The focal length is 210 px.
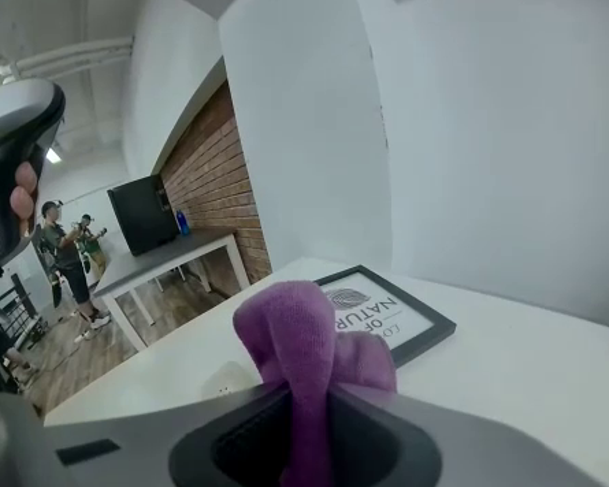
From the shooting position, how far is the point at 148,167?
1.999 meters

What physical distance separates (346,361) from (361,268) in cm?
27.6

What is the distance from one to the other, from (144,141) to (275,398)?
2622 millimetres

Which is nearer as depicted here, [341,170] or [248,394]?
[248,394]

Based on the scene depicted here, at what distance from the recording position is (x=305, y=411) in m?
0.080

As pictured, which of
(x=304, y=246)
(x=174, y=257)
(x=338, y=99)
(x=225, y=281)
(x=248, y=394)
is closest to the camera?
(x=248, y=394)

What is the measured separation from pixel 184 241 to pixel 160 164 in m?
1.153

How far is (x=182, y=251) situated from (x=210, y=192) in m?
0.469

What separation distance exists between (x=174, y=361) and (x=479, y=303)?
1.427ft

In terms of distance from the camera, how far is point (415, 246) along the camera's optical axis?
1.015ft

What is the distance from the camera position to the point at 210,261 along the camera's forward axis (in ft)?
6.349

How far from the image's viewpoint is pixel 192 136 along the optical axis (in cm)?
124.2

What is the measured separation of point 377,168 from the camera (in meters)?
0.314

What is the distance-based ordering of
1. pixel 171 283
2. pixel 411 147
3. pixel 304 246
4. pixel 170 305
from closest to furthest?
pixel 411 147 → pixel 304 246 → pixel 170 305 → pixel 171 283

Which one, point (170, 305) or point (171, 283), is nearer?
point (170, 305)

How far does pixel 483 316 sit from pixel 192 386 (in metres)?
0.373

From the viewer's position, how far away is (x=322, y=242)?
1.513 ft

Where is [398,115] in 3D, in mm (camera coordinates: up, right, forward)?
(188, 133, 266)

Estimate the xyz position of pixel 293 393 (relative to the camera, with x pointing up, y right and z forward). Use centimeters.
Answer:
(-7.2, -0.6, 8.3)

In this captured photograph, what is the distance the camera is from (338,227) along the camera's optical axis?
411mm

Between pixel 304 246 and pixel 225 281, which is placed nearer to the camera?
pixel 304 246

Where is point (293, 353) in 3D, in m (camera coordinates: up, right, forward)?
(-0.053, -0.006, 0.090)

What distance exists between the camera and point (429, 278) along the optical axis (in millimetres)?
306
